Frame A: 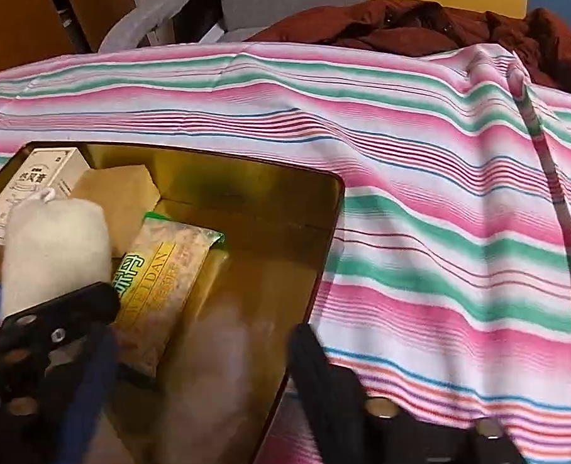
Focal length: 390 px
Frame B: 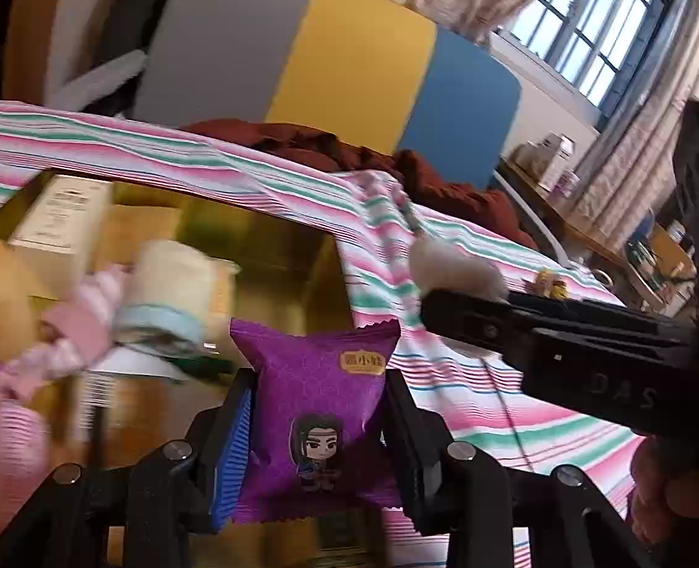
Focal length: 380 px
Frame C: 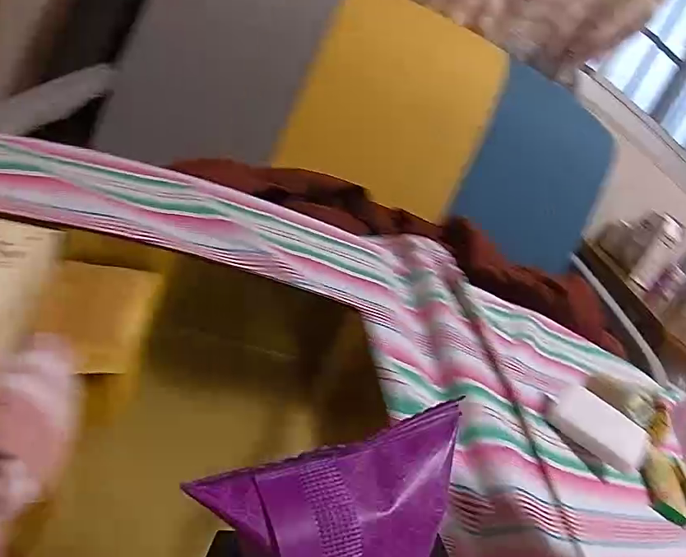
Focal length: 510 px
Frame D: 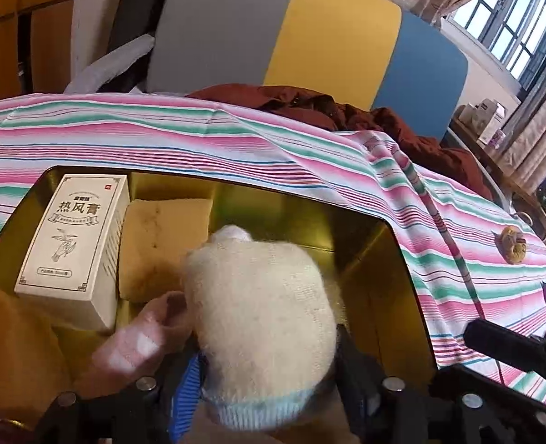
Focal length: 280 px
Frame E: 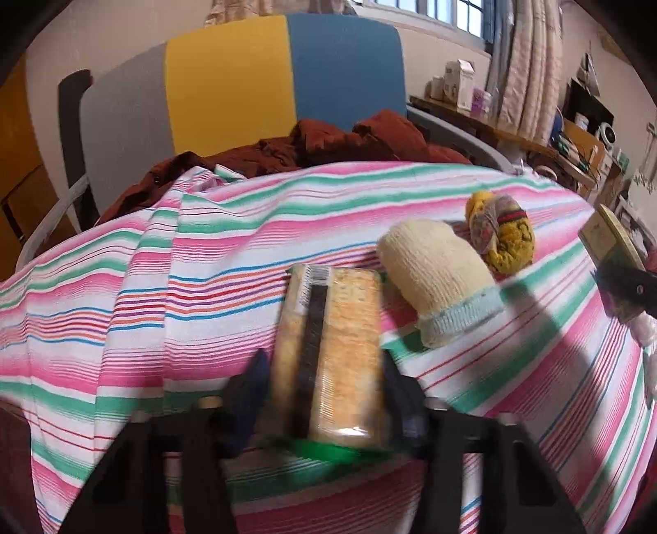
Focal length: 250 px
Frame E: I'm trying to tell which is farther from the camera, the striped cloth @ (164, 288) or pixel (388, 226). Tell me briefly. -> Pixel (388, 226) is farther.
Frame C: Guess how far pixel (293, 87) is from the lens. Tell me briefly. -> The depth is 37.9 inches.
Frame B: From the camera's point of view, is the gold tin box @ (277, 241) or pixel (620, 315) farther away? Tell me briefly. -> Farther: the gold tin box @ (277, 241)
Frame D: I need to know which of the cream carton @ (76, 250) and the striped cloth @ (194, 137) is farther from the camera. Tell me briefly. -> The striped cloth is further away.
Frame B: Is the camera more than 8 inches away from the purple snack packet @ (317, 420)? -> No
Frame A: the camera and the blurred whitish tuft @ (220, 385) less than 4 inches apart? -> No
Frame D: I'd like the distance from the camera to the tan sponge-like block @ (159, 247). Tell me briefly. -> 6.4 inches, roughly.
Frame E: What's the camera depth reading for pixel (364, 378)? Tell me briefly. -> The depth is 4.0 inches.
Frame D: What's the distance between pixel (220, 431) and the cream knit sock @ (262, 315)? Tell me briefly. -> About 2.8 inches apart.
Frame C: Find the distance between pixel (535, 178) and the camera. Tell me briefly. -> Depth: 43.4 inches.
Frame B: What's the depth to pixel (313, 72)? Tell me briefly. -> Pixel (313, 72) sits about 34.9 inches away.
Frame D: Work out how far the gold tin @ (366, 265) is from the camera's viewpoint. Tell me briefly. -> It's 8.6 inches away.
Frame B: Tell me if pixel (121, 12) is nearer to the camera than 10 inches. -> No
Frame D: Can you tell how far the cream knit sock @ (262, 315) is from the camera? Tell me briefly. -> I'd say 3.5 inches.
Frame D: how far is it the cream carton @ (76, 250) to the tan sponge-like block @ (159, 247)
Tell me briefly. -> Roughly 2.1 inches.
